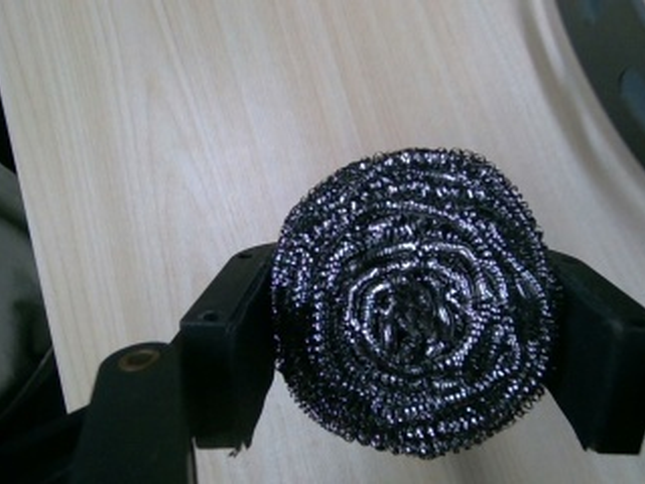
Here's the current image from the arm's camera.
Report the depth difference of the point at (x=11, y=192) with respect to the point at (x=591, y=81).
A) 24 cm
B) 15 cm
B
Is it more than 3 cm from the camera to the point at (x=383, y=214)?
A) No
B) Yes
B
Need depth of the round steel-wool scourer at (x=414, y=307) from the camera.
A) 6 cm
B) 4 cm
A
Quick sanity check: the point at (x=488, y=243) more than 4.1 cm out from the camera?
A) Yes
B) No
A
